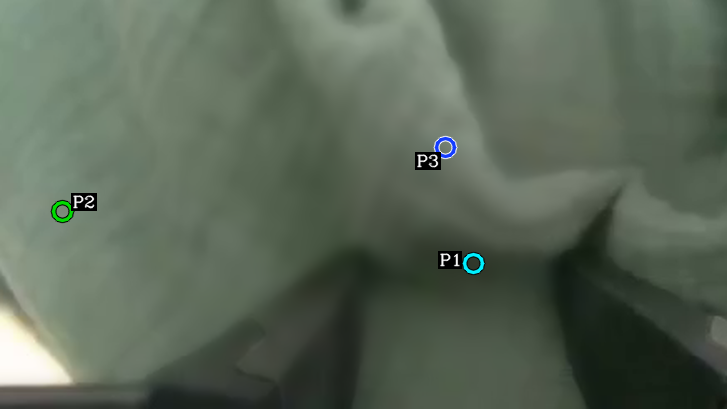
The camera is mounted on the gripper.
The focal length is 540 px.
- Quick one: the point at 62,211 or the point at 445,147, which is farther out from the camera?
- The point at 62,211.
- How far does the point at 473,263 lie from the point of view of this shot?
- 0.097 m.
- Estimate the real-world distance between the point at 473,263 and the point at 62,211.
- 0.080 m.
